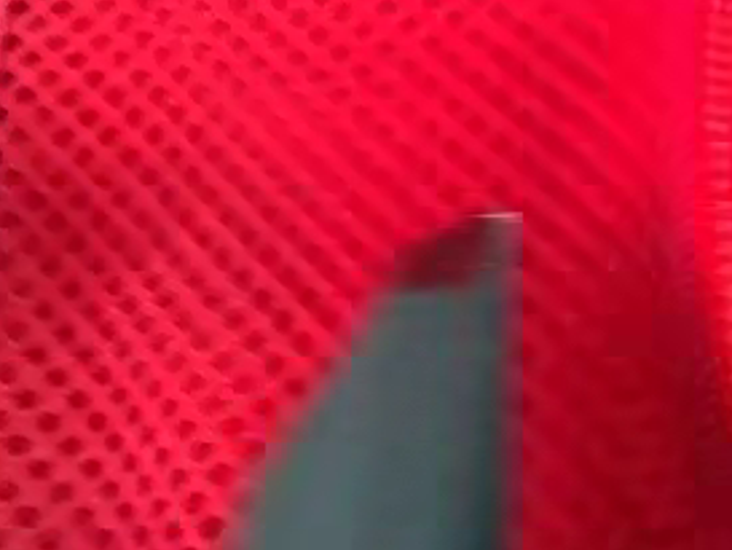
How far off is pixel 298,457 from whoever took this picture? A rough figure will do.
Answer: It's roughly 0.07 metres from the lens.
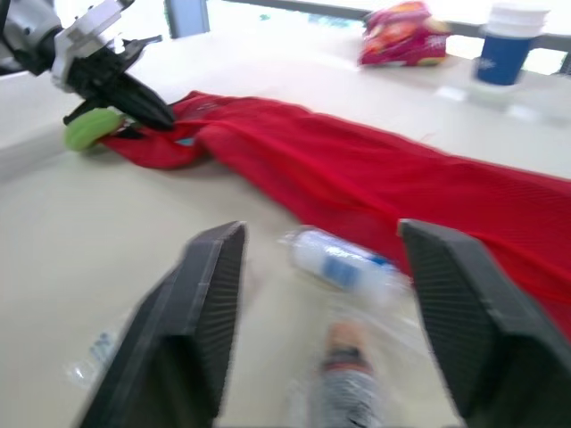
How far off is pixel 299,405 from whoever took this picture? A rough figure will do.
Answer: It's roughly 0.17 metres from the lens.
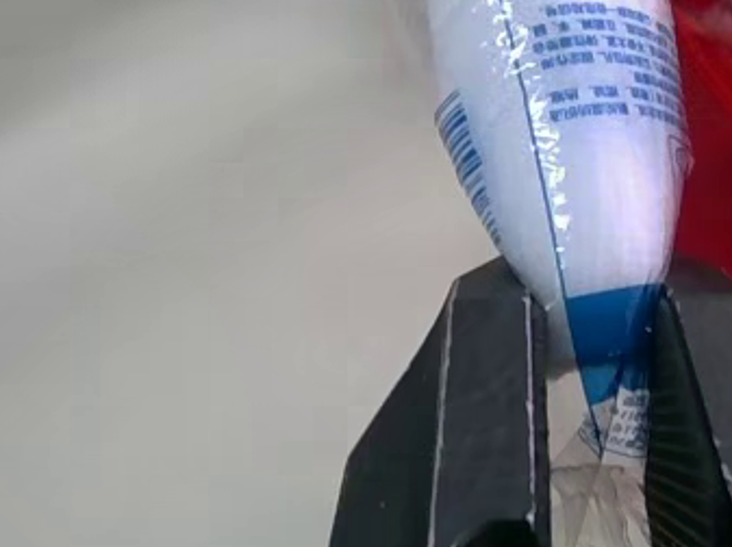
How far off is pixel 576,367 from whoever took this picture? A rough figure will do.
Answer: It's roughly 0.08 metres from the lens.
